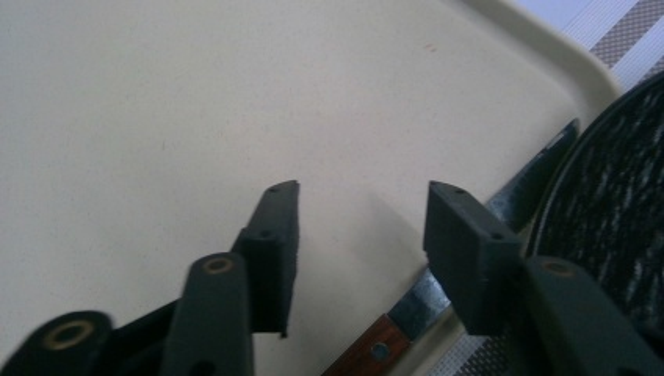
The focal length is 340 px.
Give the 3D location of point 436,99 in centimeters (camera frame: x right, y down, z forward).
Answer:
(4.5, -3.8, 14.4)

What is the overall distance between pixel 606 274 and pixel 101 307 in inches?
7.29

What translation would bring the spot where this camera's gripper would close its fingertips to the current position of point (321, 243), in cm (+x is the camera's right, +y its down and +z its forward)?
(-1.2, 1.3, 2.2)

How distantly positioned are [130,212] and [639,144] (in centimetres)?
19.4

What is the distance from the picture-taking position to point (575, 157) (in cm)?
11.1

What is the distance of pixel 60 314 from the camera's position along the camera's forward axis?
0.452 ft

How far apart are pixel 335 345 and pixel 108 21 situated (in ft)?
0.613

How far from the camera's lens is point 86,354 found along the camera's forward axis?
50 millimetres

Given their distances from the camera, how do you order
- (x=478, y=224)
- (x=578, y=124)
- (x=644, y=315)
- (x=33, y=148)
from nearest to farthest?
(x=478, y=224)
(x=644, y=315)
(x=578, y=124)
(x=33, y=148)

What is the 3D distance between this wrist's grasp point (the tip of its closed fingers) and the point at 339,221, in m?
0.025

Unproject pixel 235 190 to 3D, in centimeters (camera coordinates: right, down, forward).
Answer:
(-4.0, 0.1, 14.3)

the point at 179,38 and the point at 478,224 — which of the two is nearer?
the point at 478,224

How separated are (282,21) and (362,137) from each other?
0.228 feet

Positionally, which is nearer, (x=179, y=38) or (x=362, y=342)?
(x=362, y=342)

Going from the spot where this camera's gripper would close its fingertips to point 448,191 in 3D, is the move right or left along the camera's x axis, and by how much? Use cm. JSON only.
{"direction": "right", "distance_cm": 2.3}

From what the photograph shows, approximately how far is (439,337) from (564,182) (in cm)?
6.9

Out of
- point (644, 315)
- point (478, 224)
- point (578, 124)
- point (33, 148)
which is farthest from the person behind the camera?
point (33, 148)

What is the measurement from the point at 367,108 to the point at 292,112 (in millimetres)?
33

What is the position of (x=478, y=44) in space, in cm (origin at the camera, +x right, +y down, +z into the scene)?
(6.5, -6.3, 14.8)

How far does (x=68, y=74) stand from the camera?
0.164m

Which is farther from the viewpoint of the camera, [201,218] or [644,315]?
[201,218]

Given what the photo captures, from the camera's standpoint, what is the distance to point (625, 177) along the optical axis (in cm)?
11.2

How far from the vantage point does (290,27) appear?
0.158 meters

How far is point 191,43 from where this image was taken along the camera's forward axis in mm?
161

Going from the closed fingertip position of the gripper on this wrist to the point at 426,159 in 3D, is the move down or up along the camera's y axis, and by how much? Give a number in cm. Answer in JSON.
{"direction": "up", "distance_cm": 2.0}

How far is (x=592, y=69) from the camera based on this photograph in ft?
0.437

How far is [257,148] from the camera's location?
0.146m
